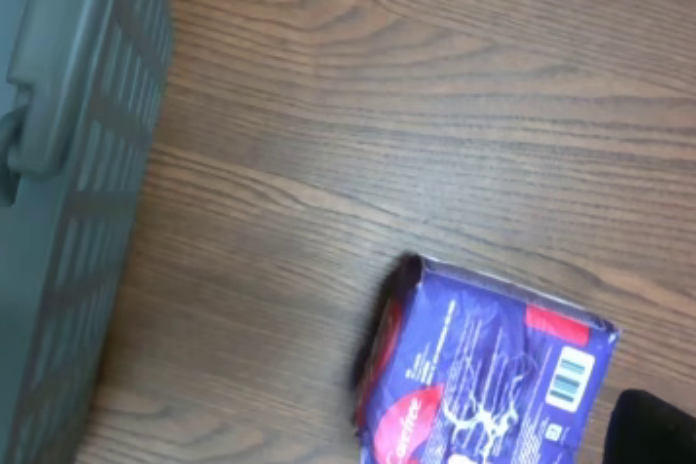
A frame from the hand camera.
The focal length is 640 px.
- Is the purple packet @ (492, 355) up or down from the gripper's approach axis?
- Down.
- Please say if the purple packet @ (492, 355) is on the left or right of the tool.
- Right.
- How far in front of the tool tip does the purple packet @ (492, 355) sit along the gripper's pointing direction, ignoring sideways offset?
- 20.4 centimeters.
